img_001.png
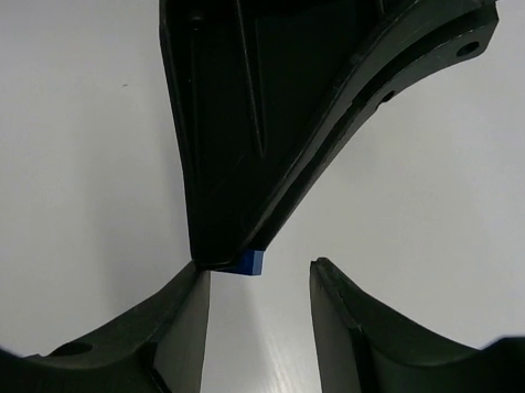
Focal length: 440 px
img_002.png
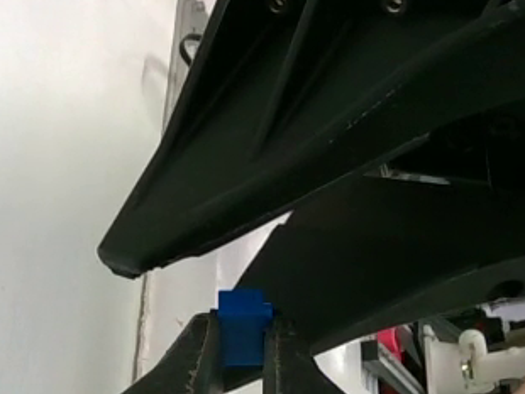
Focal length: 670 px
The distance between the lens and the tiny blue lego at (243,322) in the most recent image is 5.6 inches.
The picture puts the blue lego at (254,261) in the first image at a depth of 5.3 inches.
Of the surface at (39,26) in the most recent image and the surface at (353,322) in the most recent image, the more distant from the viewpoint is the surface at (39,26) in the most recent image.
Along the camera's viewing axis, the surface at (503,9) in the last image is 4.6 inches out.
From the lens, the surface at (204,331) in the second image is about 5.2 inches away.
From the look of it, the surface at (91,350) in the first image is 2.9 inches from the camera.
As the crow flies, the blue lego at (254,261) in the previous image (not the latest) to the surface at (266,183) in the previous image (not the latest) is 1.0 inches.
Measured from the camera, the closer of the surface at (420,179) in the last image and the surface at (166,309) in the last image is the surface at (420,179) in the last image.
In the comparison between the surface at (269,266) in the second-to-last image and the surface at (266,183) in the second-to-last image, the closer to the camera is the surface at (266,183) in the second-to-last image.
